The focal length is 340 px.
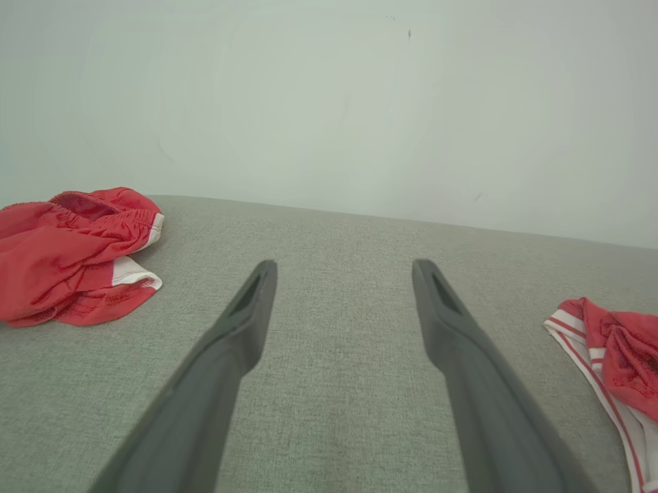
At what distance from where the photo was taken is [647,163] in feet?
1.89

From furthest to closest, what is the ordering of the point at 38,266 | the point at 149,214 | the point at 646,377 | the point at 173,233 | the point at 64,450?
the point at 173,233
the point at 149,214
the point at 38,266
the point at 646,377
the point at 64,450

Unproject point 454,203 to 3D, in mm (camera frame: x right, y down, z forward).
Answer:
(238, -82, 627)

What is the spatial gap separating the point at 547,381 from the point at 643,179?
603 millimetres

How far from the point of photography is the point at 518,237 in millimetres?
453

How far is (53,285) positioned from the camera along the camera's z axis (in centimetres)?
24.4

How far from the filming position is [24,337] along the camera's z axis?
23.4 cm

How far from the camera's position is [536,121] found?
55.5 centimetres

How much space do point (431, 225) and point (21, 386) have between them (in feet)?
1.44

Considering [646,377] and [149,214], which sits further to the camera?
[149,214]

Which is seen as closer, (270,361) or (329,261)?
(270,361)

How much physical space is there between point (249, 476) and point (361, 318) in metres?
0.14

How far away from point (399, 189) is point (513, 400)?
0.58 meters

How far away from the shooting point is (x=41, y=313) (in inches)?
9.59

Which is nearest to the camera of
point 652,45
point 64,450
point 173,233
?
point 64,450

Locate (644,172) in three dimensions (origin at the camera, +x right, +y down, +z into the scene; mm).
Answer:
(585, -138, 583)

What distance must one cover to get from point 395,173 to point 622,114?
0.40 m

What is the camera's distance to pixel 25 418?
0.608 ft

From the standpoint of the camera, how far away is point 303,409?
7.92 inches

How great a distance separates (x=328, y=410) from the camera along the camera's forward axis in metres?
0.20

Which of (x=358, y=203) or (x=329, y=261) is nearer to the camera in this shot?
(x=329, y=261)

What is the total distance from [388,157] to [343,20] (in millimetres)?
218

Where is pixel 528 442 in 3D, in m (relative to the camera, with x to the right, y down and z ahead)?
(0.035, 0.034, 0.054)
